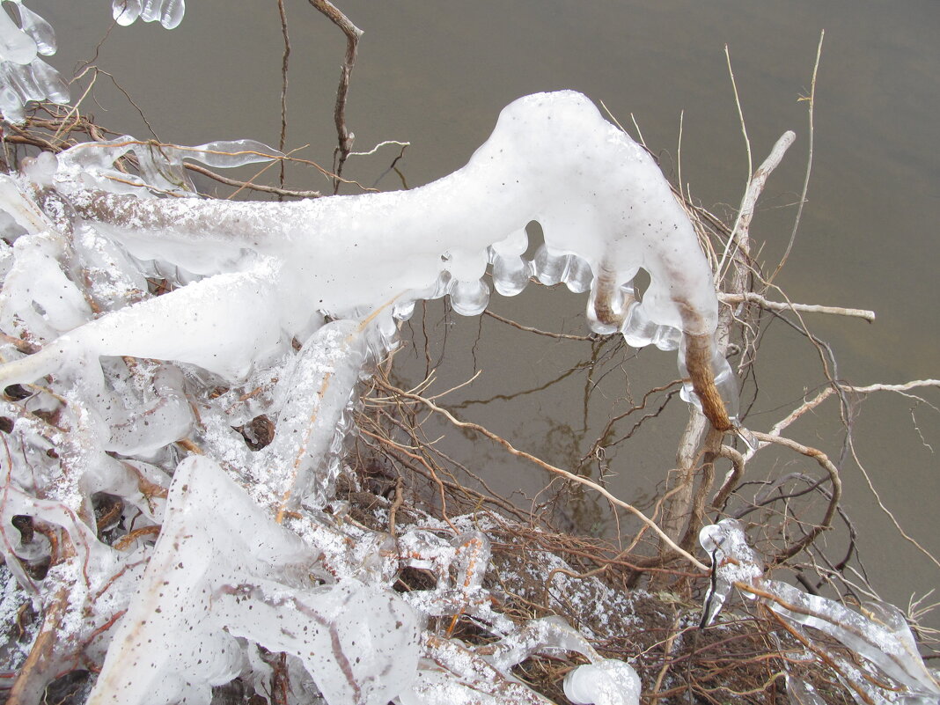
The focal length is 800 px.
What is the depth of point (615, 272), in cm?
57.0
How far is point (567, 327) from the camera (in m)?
1.057
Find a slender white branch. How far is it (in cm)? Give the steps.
Pixel: (793, 306)
Endpoints: (718, 295), (874, 316)
Apparent size = sqrt((874 - 718)^2 + (316 - 295)^2) = 157 px
Physical size: about 16.7 cm
Distance from the camera = focal length * physical size / apparent size = 800 * 16.7 / 157 = 85.1 cm
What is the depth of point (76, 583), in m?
0.528
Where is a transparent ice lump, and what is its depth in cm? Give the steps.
Pixel: (436, 242)
Endpoints: (59, 190), (699, 251)
Apparent size = sqrt((699 - 59)^2 + (251 - 190)^2) = 643 px
Physical size: about 46.0 cm
Distance from the camera = focal length * physical size / apparent size = 800 * 46.0 / 643 = 57.2 cm
